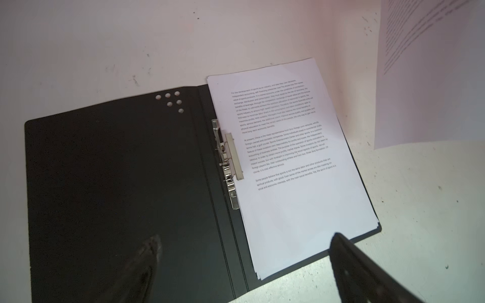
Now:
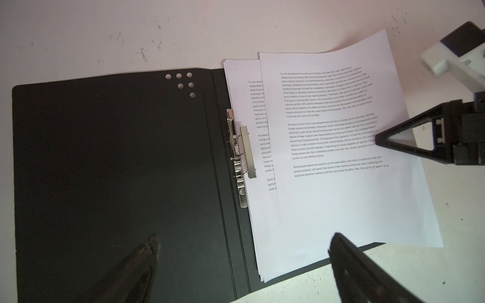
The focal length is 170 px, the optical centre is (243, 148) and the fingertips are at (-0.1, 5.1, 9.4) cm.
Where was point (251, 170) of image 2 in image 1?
[238, 173]
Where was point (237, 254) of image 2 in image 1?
[233, 255]
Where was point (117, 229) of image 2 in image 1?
[120, 240]
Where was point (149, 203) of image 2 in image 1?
[148, 214]
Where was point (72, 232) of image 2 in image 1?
[79, 246]
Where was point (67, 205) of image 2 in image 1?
[74, 222]
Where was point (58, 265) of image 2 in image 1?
[68, 277]
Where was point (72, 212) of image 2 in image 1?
[79, 228]
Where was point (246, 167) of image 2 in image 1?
[234, 170]
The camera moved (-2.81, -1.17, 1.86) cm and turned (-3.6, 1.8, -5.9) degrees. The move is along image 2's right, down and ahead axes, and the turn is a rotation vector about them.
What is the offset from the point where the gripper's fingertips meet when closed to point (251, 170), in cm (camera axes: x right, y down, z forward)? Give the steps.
Match in image 1: (238, 173)
Lens distortion: small
Without the rotation = (238, 173) rotated by (3.6, -1.8, 5.9) degrees = (231, 161)
Disparity in x = 231 − 251 = -20 px
Pixels from centre = 231 − 243 = -12 px
Depth = (focal length × move right − pixels from centre × move ahead) / disparity = (170 × (-2.81) − (-12) × 1.86) / (-20) = (-477.7 − (-22.32)) / (-20) = -455.38 / (-20) = 22.8 cm
Right of the camera ≈ 1.0 cm
Down from the camera ≈ 2.7 cm
Offset = (right, down, depth) − fingertips = (1.0, 2.7, 22.8) − (-0.1, 5.1, 9.4) = (1.1, -2.4, 13.4) cm
If I closed now, would that point be between the fingertips? no
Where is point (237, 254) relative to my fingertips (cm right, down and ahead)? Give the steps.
Match in image 1: (233, 255)
Lens distortion: small
Without the rotation = (233, 255) rotated by (3.6, -1.8, 5.9) degrees = (218, 239)
Disparity in x = 218 − 237 = -19 px
Pixels from centre = 218 − 243 = -25 px
Depth = (focal length × move right − pixels from centre × move ahead) / disparity = (170 × (-2.81) − (-25) × 1.86) / (-19) = (-477.7 − (-46.5)) / (-19) = -431.2 / (-19) = 22.7 cm
Right of the camera ≈ -0.8 cm
Down from the camera ≈ 13.3 cm
Offset = (right, down, depth) − fingertips = (-0.8, 13.3, 22.7) − (-0.1, 5.1, 9.4) = (-0.7, 8.2, 13.3) cm
If I closed now, would that point be between the fingertips? no
